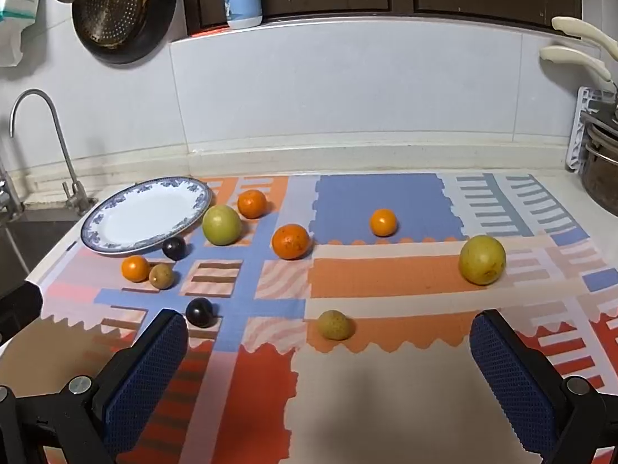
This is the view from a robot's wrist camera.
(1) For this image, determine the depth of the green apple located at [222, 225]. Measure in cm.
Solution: Around 38.8 cm
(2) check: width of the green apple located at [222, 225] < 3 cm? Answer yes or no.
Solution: No
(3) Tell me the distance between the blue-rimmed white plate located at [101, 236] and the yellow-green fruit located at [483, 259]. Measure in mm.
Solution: Around 494 mm
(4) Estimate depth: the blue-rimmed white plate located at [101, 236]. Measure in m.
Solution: Around 0.423 m
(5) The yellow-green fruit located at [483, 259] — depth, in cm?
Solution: Around 30.0 cm
